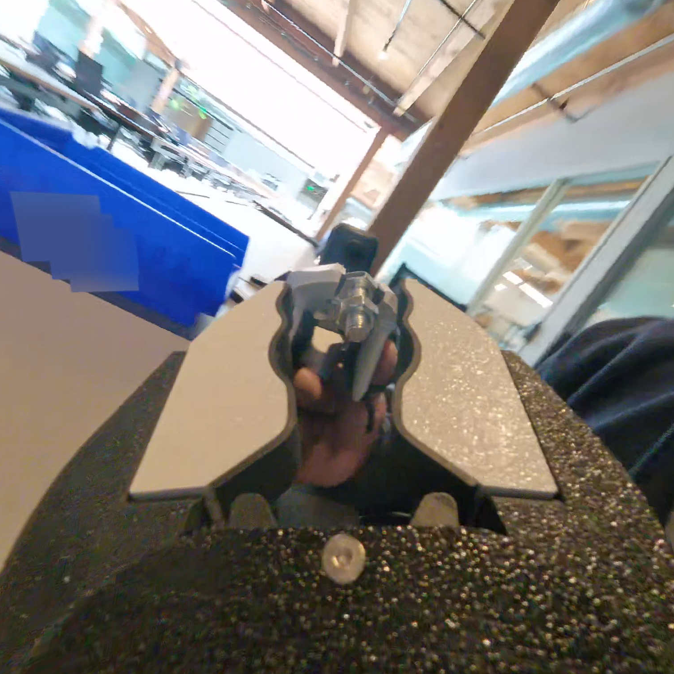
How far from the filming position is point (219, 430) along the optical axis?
2.88 inches

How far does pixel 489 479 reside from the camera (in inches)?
2.50

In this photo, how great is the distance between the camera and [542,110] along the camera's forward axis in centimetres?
367.5

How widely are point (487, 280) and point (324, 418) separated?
10.733 feet

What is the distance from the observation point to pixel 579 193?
2855 mm

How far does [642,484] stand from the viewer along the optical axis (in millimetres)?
220

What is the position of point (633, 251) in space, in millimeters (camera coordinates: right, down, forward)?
(1730, -508, 2015)

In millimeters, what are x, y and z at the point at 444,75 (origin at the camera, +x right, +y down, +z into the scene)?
(1385, -3369, 4361)

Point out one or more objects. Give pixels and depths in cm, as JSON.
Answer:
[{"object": "table", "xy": [12, 351], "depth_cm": 24.8}, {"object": "nut", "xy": [352, 298], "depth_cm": 15.4}]

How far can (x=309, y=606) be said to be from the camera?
0.153 ft

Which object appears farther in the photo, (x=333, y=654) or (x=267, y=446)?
(x=267, y=446)

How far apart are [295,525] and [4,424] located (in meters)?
0.181

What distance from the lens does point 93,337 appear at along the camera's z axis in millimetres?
309

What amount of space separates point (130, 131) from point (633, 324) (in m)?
4.884

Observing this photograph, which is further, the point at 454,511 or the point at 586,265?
the point at 586,265

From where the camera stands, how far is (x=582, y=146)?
2849mm

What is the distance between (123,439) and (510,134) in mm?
5399

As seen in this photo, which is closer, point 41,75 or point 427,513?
point 427,513
